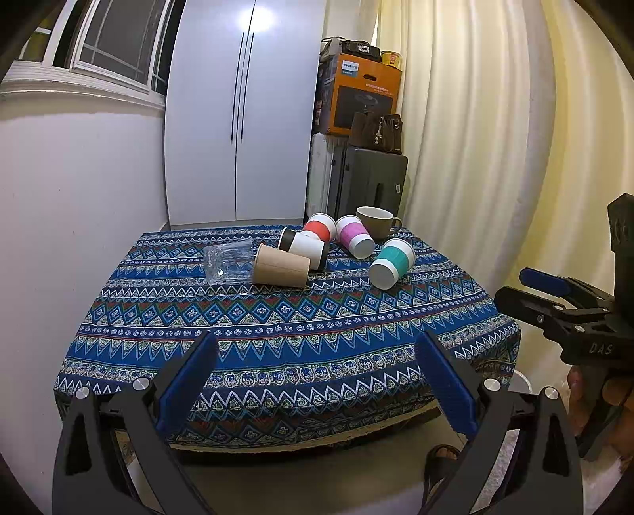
Q: Does the camera see the pink-banded cup @ (x=355, y=237) from a shorter distance than the black-and-white cup @ (x=304, y=247)?
A: No.
Q: What distance is the teal-banded cup @ (x=391, y=262) from the camera at? A rough figure will do. Reply in plain English.
A: Along the camera's viewing axis, the teal-banded cup @ (x=391, y=262) is 16 in out.
Q: Can you tell how far the curtain @ (x=495, y=159) is from the camera? A rough figure will do. Reply in plain English.
A: Along the camera's viewing axis, the curtain @ (x=495, y=159) is 28 in out.
Q: The brown paper cup @ (x=280, y=266) or the grey mug @ (x=377, y=223), which one's closer? Reply in plain English.
A: Of the brown paper cup @ (x=280, y=266) and the grey mug @ (x=377, y=223), the one nearer the lens is the brown paper cup.
